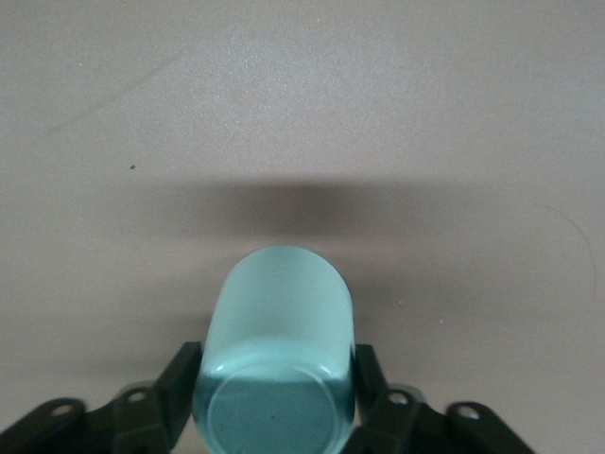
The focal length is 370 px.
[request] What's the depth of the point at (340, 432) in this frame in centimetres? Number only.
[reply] 12.6
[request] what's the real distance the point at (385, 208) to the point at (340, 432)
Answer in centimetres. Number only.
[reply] 10.6
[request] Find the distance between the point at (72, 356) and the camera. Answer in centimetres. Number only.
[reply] 20.4
